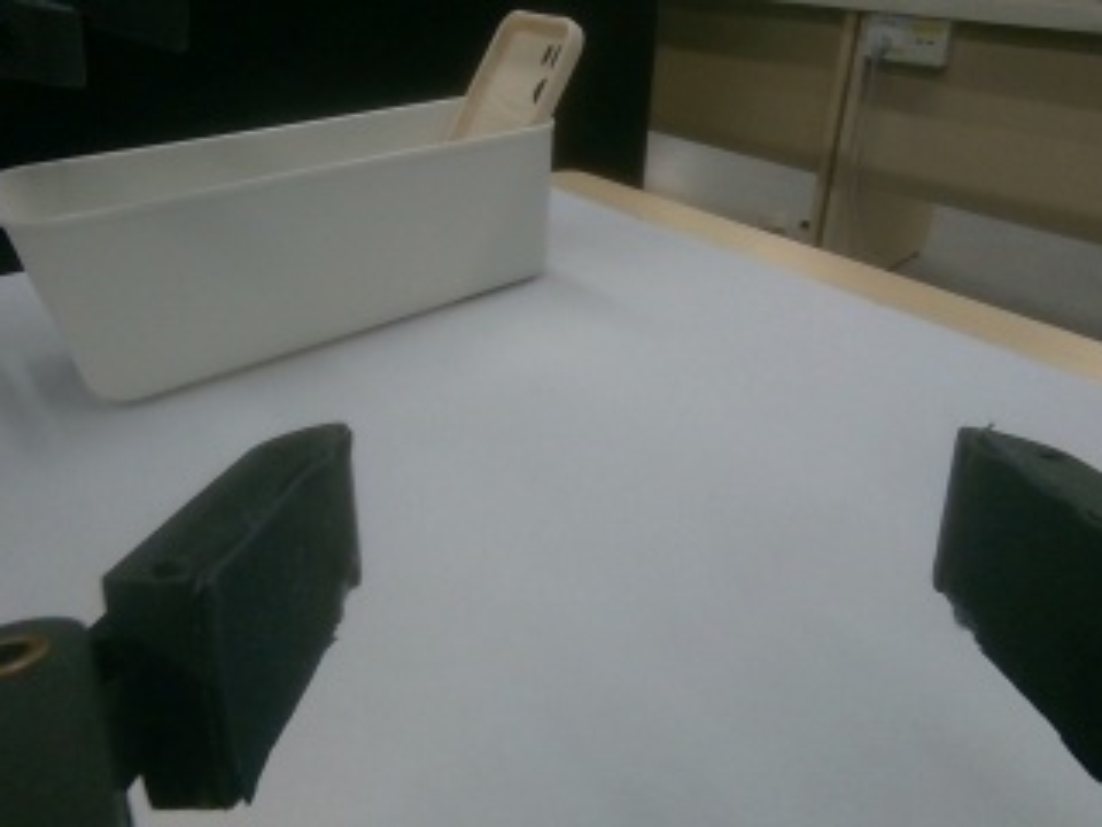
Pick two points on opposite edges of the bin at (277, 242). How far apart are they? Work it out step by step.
Physical size ~ 26.0 cm
Edge pixels: (41, 295), (550, 136)
Size in the image = sqrt((550 - 41)**2 + (295 - 136)**2) = 533 px
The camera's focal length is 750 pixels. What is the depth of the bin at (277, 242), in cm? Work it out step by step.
Depth = focal length * physical size / size in the image = 750 * 26.0 / 533 = 36.6 cm
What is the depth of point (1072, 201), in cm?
146.5
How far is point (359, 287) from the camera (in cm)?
39.4
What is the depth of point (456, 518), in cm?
29.1
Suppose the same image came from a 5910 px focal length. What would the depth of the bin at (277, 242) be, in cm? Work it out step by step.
Depth = focal length * physical size / size in the image = 5910 * 26.0 / 533 = 288.3 cm
